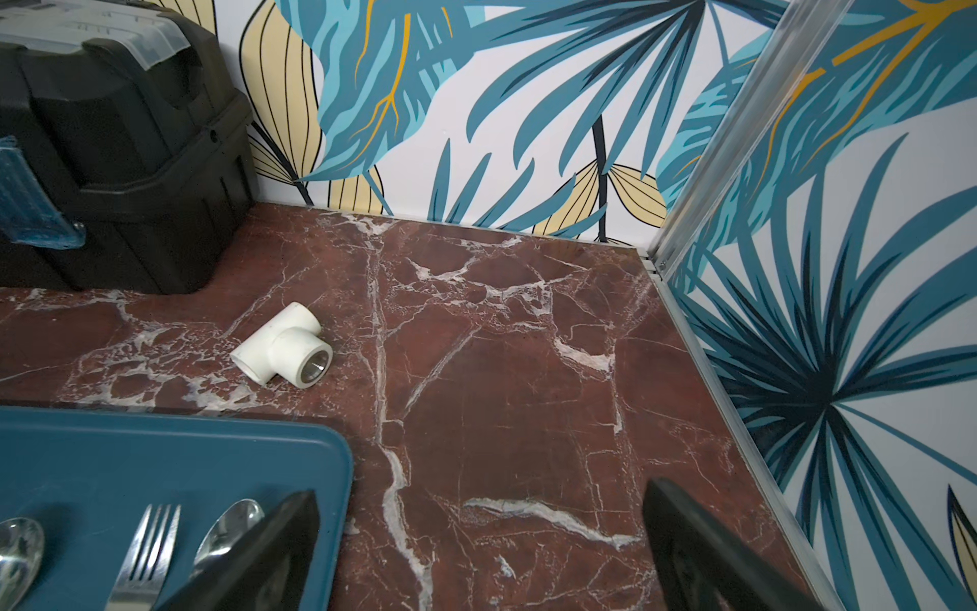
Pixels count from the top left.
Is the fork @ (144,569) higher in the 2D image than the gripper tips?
No.
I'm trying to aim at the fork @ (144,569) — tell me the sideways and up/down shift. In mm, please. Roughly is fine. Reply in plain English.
It needs 192 millimetres left and 125 millimetres down.
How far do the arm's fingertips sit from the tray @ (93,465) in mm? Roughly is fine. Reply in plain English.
Approximately 290 millimetres.
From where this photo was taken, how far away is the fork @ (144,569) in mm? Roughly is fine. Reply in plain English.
I'd estimate 194 millimetres.
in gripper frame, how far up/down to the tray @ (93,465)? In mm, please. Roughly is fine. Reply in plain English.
Move 102 millimetres down.
